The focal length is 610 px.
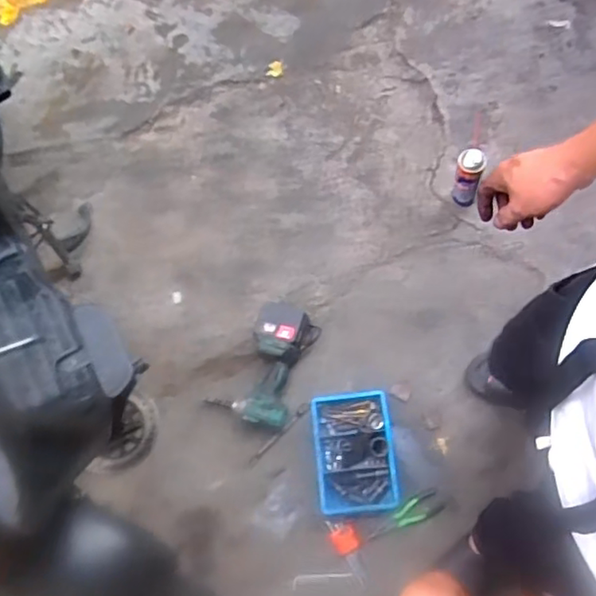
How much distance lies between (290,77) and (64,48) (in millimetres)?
632

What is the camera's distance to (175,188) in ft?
5.602

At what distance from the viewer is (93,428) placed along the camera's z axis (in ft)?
3.510

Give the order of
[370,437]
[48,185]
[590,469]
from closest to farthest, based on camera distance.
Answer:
[590,469] → [370,437] → [48,185]

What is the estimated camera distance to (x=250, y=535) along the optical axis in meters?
1.315

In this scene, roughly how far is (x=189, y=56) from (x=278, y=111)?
1.001 ft

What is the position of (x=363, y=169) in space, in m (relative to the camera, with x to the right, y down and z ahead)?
(0.173, -0.327, 1.619)

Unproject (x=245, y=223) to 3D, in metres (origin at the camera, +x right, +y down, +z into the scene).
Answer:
(-0.134, -0.191, 1.650)

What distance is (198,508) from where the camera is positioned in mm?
1353

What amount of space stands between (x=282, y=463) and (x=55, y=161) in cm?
100.3

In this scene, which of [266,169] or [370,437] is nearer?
[370,437]

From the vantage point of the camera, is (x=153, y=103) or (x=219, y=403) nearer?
(x=219, y=403)

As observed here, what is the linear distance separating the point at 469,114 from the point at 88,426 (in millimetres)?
1212

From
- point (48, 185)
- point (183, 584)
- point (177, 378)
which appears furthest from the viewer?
point (48, 185)

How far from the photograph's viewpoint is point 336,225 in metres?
1.601

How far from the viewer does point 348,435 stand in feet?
4.383

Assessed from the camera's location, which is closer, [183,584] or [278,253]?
[183,584]

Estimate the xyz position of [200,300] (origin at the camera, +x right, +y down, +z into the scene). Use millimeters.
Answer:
(-242, 11, 1570)

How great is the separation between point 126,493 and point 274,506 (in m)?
0.329

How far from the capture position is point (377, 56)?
5.640 feet

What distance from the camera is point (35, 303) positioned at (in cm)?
120.0

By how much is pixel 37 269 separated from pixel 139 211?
0.494 m

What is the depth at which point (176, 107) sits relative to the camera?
5.799 feet
